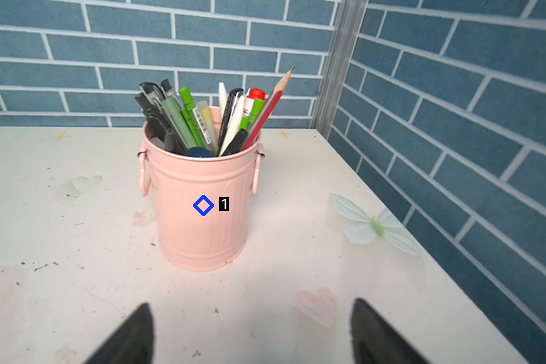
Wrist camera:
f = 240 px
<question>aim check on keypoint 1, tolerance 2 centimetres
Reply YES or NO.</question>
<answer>NO</answer>
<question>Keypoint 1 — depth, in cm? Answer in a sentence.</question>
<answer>Along the camera's viewing axis, keypoint 1 is 18.8 centimetres out.</answer>
